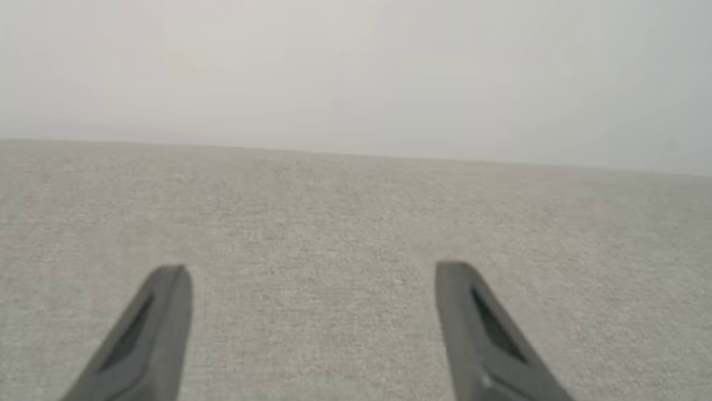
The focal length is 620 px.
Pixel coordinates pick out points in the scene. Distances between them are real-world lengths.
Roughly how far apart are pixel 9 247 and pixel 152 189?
3.58 inches

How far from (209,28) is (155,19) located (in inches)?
1.92

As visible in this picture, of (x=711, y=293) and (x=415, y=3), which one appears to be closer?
(x=711, y=293)

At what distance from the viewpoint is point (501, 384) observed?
0.076 metres

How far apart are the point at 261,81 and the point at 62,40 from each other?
0.606 ft

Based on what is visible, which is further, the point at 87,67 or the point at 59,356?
the point at 87,67

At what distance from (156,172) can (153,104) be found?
8.41 inches

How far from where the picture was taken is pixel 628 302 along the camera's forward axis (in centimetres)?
32.7

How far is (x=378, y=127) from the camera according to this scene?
0.643 metres

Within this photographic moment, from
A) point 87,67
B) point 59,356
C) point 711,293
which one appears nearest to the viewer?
point 59,356

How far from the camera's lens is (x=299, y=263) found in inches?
12.42

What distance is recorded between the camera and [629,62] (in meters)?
0.665

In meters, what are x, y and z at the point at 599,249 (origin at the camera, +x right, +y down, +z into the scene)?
(0.144, 0.028, 0.368)

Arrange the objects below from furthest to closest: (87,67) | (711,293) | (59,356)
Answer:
(87,67), (711,293), (59,356)

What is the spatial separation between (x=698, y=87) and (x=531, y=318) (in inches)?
21.00

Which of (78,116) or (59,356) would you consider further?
(78,116)

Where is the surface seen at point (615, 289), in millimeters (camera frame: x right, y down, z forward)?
(139, 47, 335)

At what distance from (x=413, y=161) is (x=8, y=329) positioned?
11.39 inches

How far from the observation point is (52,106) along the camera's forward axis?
56.3 centimetres

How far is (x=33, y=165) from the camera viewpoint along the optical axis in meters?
0.387

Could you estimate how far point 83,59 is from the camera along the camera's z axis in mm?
546

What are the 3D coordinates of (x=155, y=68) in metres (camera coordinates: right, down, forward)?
(-0.188, -0.126, 0.563)

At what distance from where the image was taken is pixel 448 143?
671 millimetres
